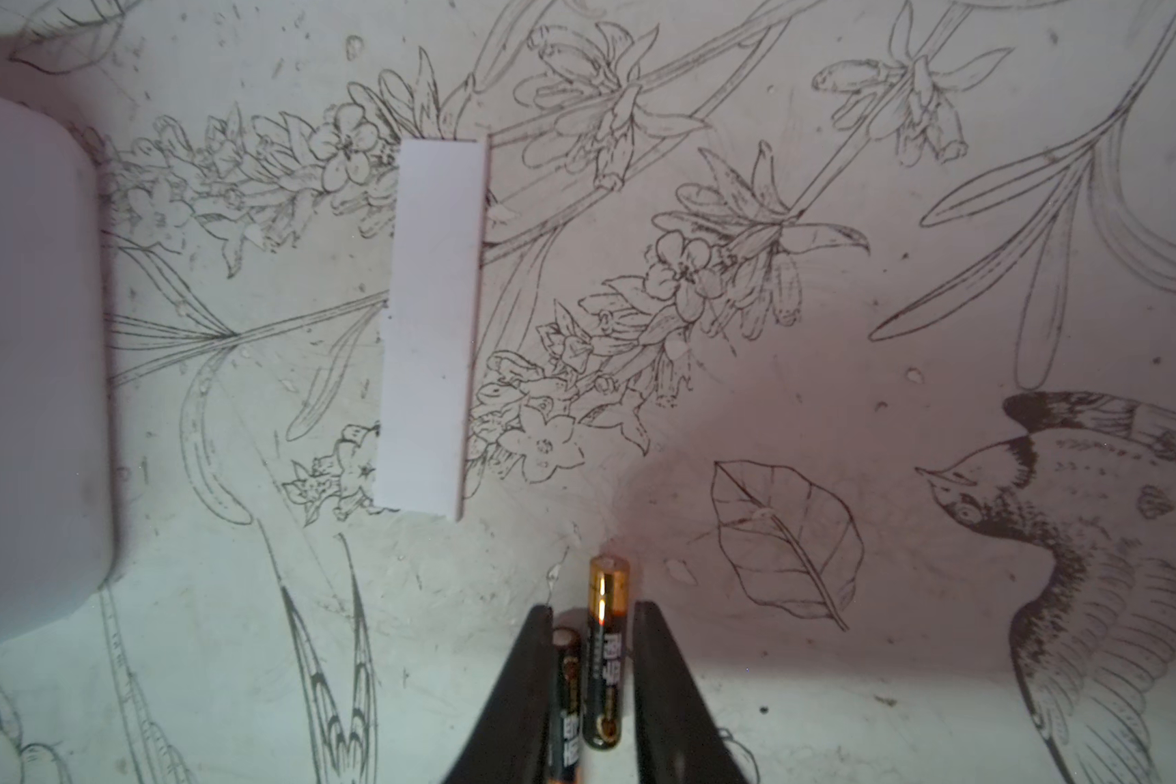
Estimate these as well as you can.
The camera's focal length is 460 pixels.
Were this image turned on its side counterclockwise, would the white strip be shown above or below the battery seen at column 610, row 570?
below
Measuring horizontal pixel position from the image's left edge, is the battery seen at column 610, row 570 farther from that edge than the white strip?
yes
